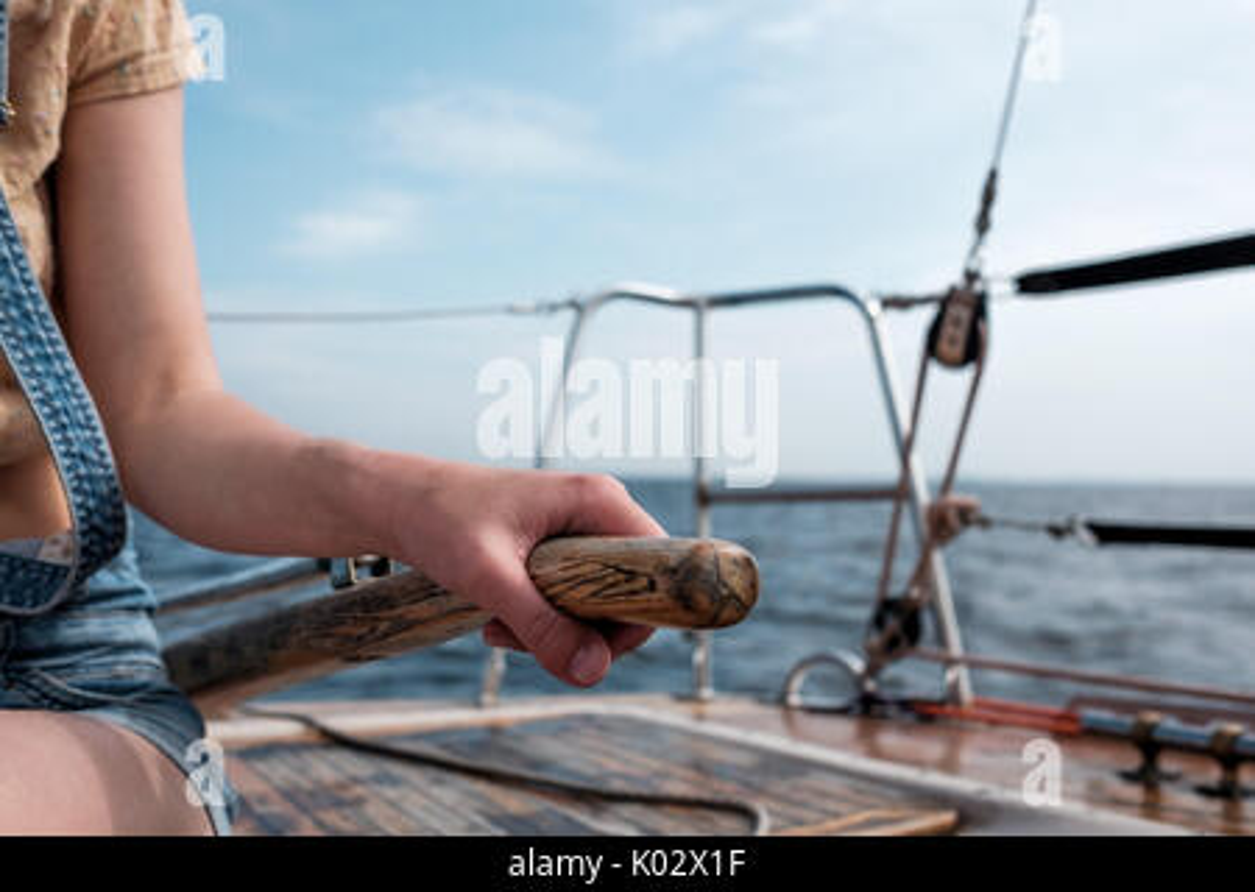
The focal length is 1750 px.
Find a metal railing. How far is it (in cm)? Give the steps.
Location: (759, 497)
Endpoints: (575, 302), (966, 670)
Span in pixels = √((966 − 575)² + (670 − 302)²) = 537 px
Physical span ≈ 79.5 cm
Depth = focal length × physical span / span in pixels = 1750 × 79.5 / 537 = 259.1 cm
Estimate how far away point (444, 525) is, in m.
1.021
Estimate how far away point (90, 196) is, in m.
1.243
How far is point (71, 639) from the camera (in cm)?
121.8
